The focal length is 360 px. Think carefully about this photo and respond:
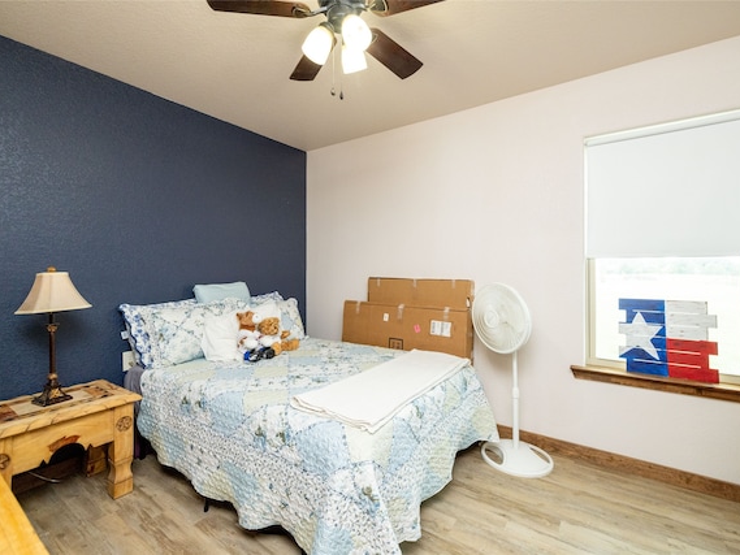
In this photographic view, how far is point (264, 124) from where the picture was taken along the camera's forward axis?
3.09 metres

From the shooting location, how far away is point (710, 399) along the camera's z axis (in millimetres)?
2016

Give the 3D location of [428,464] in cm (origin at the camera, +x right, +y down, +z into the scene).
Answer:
(29, 94, 179)

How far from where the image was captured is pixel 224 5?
1420 millimetres

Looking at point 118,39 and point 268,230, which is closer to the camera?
point 118,39

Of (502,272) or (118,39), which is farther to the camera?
(502,272)

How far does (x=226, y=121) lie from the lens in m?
3.05

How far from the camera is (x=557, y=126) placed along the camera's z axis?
246 cm

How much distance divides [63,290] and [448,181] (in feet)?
8.58

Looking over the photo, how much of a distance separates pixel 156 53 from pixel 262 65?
591 mm

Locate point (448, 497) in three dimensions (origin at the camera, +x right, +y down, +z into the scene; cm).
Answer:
(44, 123, 200)

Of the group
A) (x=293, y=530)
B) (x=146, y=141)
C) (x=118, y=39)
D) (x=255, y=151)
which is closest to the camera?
(x=293, y=530)

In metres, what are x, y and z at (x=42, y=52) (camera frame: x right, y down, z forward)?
(-1.91, -1.31, 2.10)

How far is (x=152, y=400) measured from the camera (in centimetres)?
219

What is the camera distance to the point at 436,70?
2.26 metres

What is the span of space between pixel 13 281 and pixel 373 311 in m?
2.34

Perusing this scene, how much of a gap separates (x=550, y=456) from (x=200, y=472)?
2.18 m

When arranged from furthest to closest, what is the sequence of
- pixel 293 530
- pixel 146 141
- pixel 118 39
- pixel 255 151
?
1. pixel 255 151
2. pixel 146 141
3. pixel 118 39
4. pixel 293 530

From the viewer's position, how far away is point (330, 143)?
11.8 feet

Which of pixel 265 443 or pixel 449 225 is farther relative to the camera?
pixel 449 225

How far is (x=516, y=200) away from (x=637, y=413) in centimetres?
158

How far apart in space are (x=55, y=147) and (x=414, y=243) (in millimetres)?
2518

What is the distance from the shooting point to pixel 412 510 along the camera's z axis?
5.14 ft
